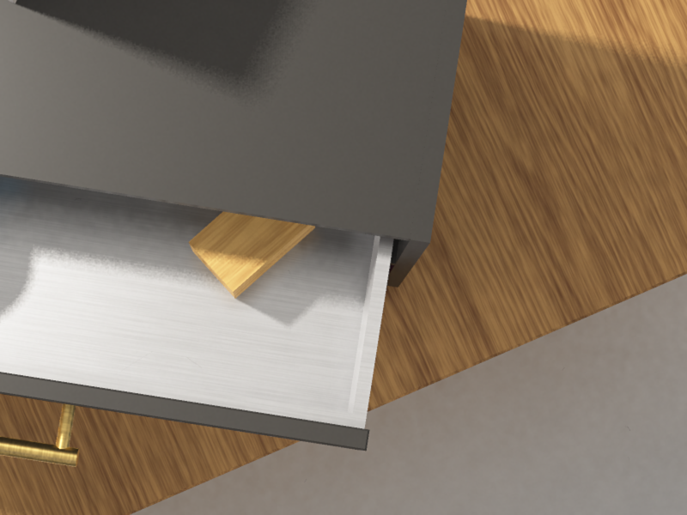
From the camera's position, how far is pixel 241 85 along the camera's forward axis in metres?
1.105

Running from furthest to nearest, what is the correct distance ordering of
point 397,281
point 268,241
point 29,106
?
1. point 397,281
2. point 268,241
3. point 29,106

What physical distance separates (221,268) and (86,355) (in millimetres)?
115

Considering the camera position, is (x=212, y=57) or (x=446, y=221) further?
(x=446, y=221)

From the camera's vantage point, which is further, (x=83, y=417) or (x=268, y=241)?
(x=83, y=417)

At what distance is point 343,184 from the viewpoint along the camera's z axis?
1.101m

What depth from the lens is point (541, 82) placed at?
56.40 inches

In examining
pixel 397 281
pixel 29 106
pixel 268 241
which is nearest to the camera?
pixel 29 106

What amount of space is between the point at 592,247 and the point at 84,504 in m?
0.405

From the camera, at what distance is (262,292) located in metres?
1.245

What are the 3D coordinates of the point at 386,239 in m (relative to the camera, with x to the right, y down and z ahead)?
(0.024, -0.011, 1.139)

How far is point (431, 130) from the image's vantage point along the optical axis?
110.5 centimetres

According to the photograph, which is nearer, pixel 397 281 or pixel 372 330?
pixel 372 330

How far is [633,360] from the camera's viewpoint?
2042mm

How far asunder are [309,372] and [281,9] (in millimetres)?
249

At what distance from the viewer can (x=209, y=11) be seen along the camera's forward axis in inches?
43.62

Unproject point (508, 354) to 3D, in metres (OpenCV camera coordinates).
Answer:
(0.170, 0.100, 2.039)

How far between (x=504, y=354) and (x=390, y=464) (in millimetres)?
163

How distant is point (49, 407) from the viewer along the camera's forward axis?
1401mm

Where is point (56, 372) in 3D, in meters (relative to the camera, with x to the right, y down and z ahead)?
(-0.164, 0.066, 1.126)

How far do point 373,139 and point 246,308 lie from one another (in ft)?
0.614

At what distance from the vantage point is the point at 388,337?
1.412m

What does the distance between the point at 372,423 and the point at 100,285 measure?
2.693 feet
